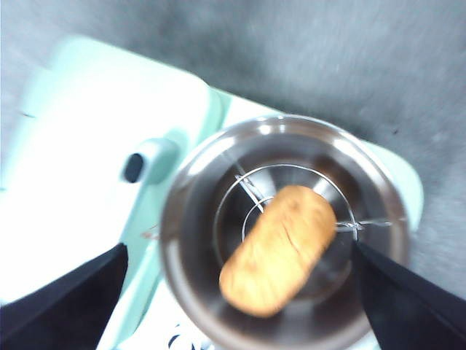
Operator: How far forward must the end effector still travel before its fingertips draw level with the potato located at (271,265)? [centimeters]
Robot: Approx. 6.0 cm.
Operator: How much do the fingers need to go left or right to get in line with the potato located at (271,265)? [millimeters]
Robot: Right 19 mm.
